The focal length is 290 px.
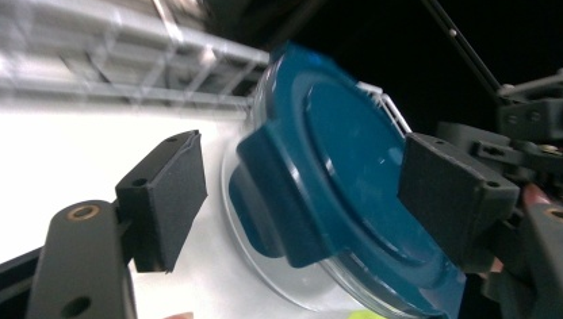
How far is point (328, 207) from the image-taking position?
0.358ft

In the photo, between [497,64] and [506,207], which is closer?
[506,207]

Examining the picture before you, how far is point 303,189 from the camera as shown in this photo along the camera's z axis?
0.10 meters

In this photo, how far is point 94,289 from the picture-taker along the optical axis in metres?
0.05

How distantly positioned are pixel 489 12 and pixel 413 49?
0.883 ft

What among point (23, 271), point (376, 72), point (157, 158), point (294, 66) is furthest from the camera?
point (376, 72)

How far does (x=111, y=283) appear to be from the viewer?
0.170 feet

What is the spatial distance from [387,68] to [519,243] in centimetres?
135.7

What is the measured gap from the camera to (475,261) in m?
0.08

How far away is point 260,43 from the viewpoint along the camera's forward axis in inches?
63.26

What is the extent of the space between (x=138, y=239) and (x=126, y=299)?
0.093 ft

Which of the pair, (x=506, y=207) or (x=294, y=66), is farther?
(x=294, y=66)

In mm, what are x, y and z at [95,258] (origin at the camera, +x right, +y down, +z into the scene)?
(-36, 19, 57)

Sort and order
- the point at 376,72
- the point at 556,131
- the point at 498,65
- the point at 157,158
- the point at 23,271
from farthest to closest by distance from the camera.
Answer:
the point at 376,72 > the point at 498,65 > the point at 556,131 > the point at 157,158 > the point at 23,271

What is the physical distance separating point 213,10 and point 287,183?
1.97 meters

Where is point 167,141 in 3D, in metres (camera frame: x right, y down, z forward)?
(-0.038, -0.006, 0.097)

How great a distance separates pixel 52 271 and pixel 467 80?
1345 mm

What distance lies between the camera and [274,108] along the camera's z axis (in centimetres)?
11.9

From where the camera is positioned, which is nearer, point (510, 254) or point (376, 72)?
point (510, 254)

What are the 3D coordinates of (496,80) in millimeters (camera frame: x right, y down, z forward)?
(786, -290, 1061)

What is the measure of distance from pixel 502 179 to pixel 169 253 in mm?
90

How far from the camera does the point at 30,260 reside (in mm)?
65

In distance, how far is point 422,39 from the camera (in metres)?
1.18
